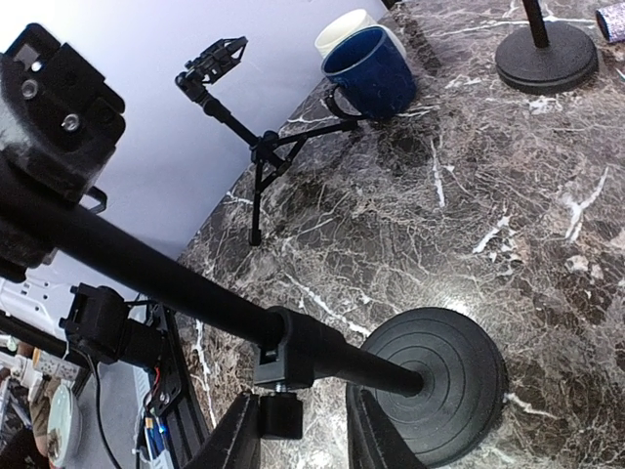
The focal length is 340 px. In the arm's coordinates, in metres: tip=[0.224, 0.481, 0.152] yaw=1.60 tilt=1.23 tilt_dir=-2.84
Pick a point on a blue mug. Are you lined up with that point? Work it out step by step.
Blue mug: pixel (365, 65)
Spot straight below the gripper: (304, 405)
Error right in the image: about 0.037 m
Error up in the image: about 0.314 m
Image right, in the arm's axes = (cos(yaw), sin(yaw)) = (cos(1.60), sin(1.60)) = (-0.029, 1.000)
Image up, in the arm's axes = (-sin(yaw), cos(yaw)) = (-1.000, -0.029)
Move = error right * image right + error up * image up = 0.037 * (-0.029, 1.000) + 0.314 * (-1.000, -0.029) = (-0.315, 0.028) m
Target = tip + move = (0.224, 0.481) + (-0.315, 0.028) = (-0.091, 0.509) m
Distance to move = sqrt((-0.315)^2 + 0.028^2) = 0.316 m
Lined up (within 0.02 m)? 0.316 >= 0.02, so no
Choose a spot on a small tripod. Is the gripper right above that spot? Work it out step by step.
Small tripod: pixel (218, 59)
Spot straight below the gripper: (304, 405)
Error right in the image: about -0.104 m
Error up in the image: about 0.378 m
Image right, in the arm's axes = (cos(yaw), sin(yaw)) = (cos(1.60), sin(1.60)) = (-0.029, 1.000)
Image up, in the arm's axes = (-sin(yaw), cos(yaw)) = (-1.000, -0.029)
Move = error right * image right + error up * image up = -0.104 * (-0.029, 1.000) + 0.378 * (-1.000, -0.029) = (-0.375, -0.115) m
Target = tip + move = (0.224, 0.481) + (-0.375, -0.115) = (-0.151, 0.366) m
Distance to move = sqrt((-0.375)^2 + (-0.115)^2) = 0.392 m
Lined up (within 0.02 m)? 0.392 >= 0.02, so no
